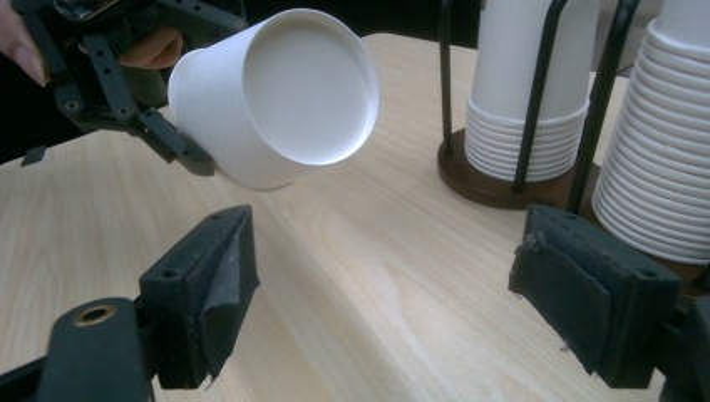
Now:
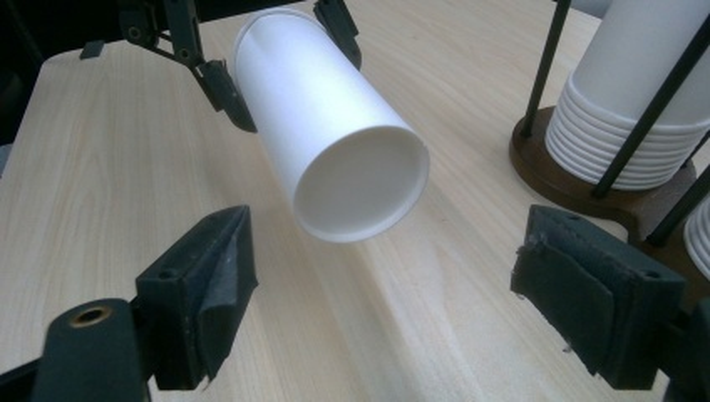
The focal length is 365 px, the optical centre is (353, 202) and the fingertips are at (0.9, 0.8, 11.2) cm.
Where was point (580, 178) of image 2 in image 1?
[499, 179]
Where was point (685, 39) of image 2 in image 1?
[535, 49]
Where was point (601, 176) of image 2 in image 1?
[515, 173]
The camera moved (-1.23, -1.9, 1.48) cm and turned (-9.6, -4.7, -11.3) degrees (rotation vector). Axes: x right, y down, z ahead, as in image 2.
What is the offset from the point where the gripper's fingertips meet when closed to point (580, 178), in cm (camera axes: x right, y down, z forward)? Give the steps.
Same point in image 1: (499, 179)
Lens distortion: small
With the camera's turn undone = (499, 179) rotated by (9.6, 4.7, 11.3) degrees = (546, 149)
Disparity in x = 546 − 580 = -34 px
Pixels from centre = 546 − 353 = 193 px
Depth = (focal length × move right − pixels from centre × move ahead) ÷ disparity = (365 × (-1.23) − 193 × 1.48) ÷ (-34) = (-448.95 − 285.64) ÷ (-34) = -734.59 ÷ (-34) = 21.6 cm
Right of the camera = (x − centre x) × depth ÷ focal length = (580 − 353) × 21.6 ÷ 365 = 13.4 cm
Down from the camera = (y − centre y) × depth ÷ focal length = (178 − 202) × 21.6 ÷ 365 = -1.4 cm
Offset = (right, down, depth) − fingertips = (13.4, -1.4, 21.6) − (0.9, 0.8, 11.2) = (12.5, -2.2, 10.4) cm
If I closed now, would that point be between the fingertips? no
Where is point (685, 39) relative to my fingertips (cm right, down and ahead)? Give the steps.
Same point in image 1: (535, 49)
Lens distortion: small
With the camera's turn undone = (535, 49) rotated by (9.6, 4.7, 11.3) degrees = (629, 10)
Disparity in x = 629 − 685 = -56 px
Pixels from centre = 629 − 353 = 276 px
Depth = (focal length × move right − pixels from centre × move ahead) ÷ disparity = (365 × (-1.23) − 276 × 1.48) ÷ (-56) = (-448.95 − 408.48) ÷ (-56) = -857.43 ÷ (-56) = 15.3 cm
Right of the camera = (x − centre x) × depth ÷ focal length = (685 − 353) × 15.3 ÷ 365 = 13.9 cm
Down from the camera = (y − centre y) × depth ÷ focal length = (39 − 202) × 15.3 ÷ 365 = -6.8 cm
Offset = (right, down, depth) − fingertips = (13.9, -6.8, 15.3) − (0.9, 0.8, 11.2) = (13.0, -7.6, 4.1) cm
If I closed now, would that point be between the fingertips? no
